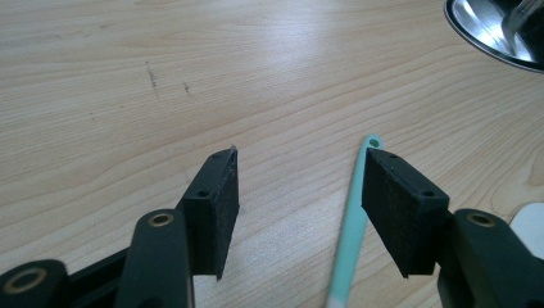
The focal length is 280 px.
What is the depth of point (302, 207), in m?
0.164
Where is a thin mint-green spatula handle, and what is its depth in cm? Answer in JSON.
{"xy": [353, 225], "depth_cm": 16.0}
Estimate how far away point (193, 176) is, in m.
0.168
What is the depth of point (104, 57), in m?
0.214
